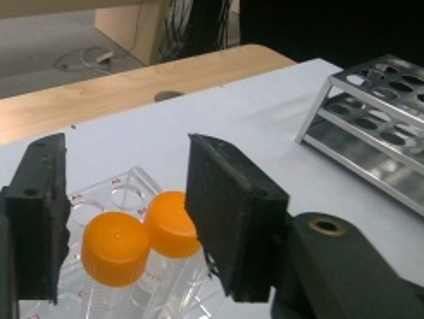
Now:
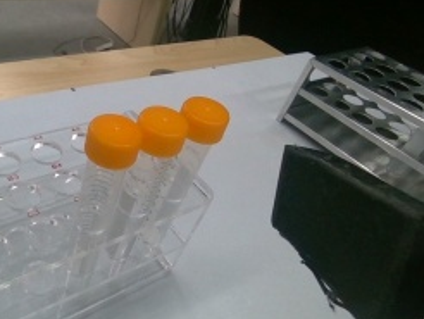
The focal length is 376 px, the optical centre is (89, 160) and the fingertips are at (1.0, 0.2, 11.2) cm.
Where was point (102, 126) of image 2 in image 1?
[100, 233]
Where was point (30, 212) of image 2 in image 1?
out of view
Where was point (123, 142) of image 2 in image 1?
[125, 256]
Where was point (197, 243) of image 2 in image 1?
[223, 313]
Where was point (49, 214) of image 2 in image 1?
out of view
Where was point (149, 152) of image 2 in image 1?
[161, 252]
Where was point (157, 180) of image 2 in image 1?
[174, 280]
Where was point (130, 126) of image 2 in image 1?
[134, 229]
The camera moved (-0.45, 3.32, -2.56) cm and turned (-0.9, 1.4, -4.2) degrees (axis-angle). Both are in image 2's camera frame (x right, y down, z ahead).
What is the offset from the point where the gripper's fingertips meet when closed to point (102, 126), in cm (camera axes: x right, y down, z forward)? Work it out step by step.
Match in image 1: (100, 233)
Lens distortion: small
Without the rotation = (100, 233) rotated by (0.9, -1.4, 4.2) degrees = (86, 227)
Parallax in y = 227 − 126 = 101 px
Pixels from centre = 227 − 160 = 67 px
Depth = (focal length × move down − pixels from centre × move ahead) / parallax = (376 × 3.32 − 67 × (-2.56)) / 101 = (1248.32 − (-171.52)) / 101 = 1419.84 / 101 = 14.1 cm
Right of the camera = (x − centre x) × depth / focal length = (102 − 89) × 14.1 / 376 = 0.5 cm
Down from the camera = (y − centre y) × depth / focal length = (126 − 160) × 14.1 / 376 = -1.3 cm
From the fingertips = (right, down, depth) − fingertips = (0.5, -1.3, 14.1) − (1.0, 0.2, 11.2) = (-0.5, -1.5, 2.9) cm
Between the fingers? no
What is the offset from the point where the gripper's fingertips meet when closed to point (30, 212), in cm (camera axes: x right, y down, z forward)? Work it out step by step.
Match in image 1: out of view, so can't triangulate
Estimated depth ≈ 16.7 cm
Right of the camera = (x − centre x) × depth / focal length = (30 − 89) × 16.7 / 376 = -2.6 cm
Down from the camera = (y − centre y) × depth / focal length = (212 − 160) × 16.7 / 376 = 2.3 cm
From the fingertips = (right, down, depth) − fingertips = (-2.6, 2.3, 16.7) − (1.0, 0.2, 11.2) = (-3.6, 2.1, 5.5) cm
Between the fingers? no
